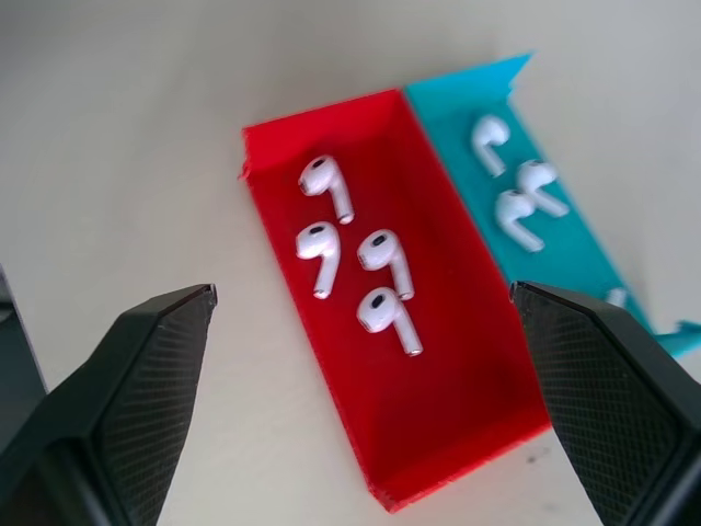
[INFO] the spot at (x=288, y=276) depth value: 22.4 cm
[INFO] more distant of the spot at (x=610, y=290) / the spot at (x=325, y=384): The spot at (x=610, y=290)
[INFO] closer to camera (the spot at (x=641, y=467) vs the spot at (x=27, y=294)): The spot at (x=641, y=467)
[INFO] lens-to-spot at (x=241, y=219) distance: 23.4 cm
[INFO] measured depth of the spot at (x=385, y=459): 19.6 cm
